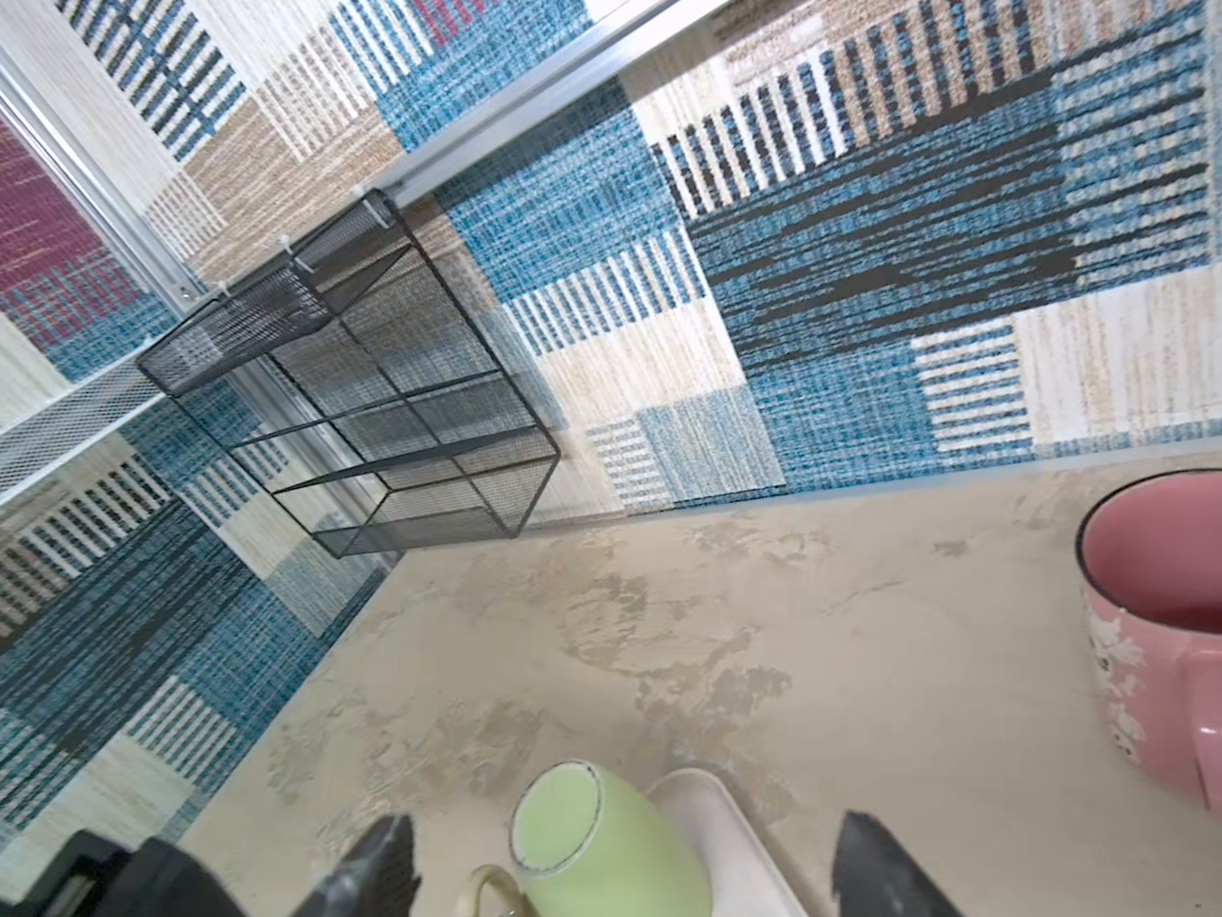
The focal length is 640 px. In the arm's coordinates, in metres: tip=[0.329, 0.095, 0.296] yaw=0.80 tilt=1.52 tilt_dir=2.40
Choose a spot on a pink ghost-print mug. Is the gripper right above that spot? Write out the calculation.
Pink ghost-print mug: at (1221, 561)
Spot straight below the gripper: below the image
Gap right in the image ≈ 0.205 m
Gap up in the image ≈ 0.175 m
Image right, in the arm's axes = (cos(yaw), sin(yaw)) = (cos(0.80), sin(0.80)) = (0.697, 0.717)
Image up, in the arm's axes = (-sin(yaw), cos(yaw)) = (-0.717, 0.697)
Move = gap right × image right + gap up × image up = 0.205 × (0.697, 0.717) + 0.175 × (-0.717, 0.697) = (0.017, 0.269) m
Target = tip + move = (0.329, 0.095) + (0.017, 0.269) = (0.346, 0.364) m
Distance to move = √(0.017² + 0.269²) = 0.270 m
Lined up (within 0.02 m)? 0.270 ≥ 0.02, so no
